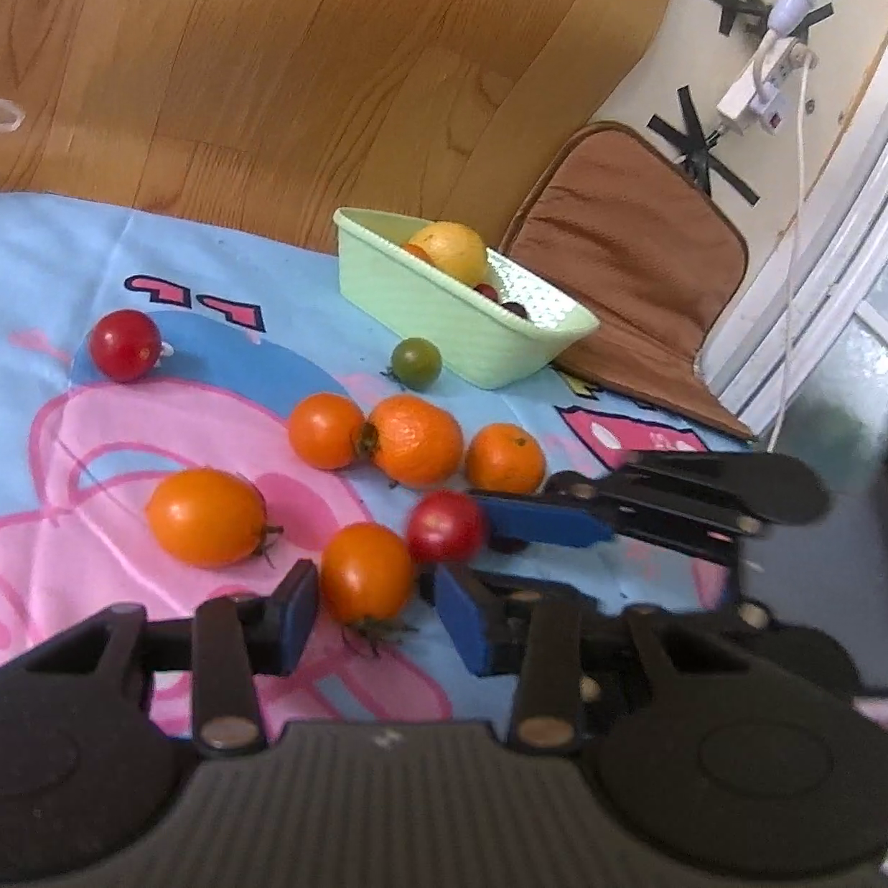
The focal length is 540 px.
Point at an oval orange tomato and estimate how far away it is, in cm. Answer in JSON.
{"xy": [207, 517], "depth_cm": 14.4}
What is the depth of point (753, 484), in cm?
16.5
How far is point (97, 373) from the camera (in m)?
0.194
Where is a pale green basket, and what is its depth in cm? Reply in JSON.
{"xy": [446, 321], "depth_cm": 30.5}
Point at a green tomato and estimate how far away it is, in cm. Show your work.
Location: (416, 362)
Endpoints: (392, 352), (439, 376)
Size in pixels = sqrt((439 - 392)^2 + (376 - 352)^2) = 53 px
Actual size ≈ 2.8 cm
Distance = focal length * actual size / size in pixels = 540 * 2.8 / 53 = 28.5 cm
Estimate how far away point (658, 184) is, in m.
0.464
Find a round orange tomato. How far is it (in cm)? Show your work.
Location: (326, 431)
Endpoints: (286, 423), (361, 439)
Size in pixels = sqrt((361 - 286)^2 + (439 - 423)^2) = 77 px
Actual size ≈ 3.0 cm
Distance = focal length * actual size / size in pixels = 540 * 3.0 / 77 = 21.0 cm
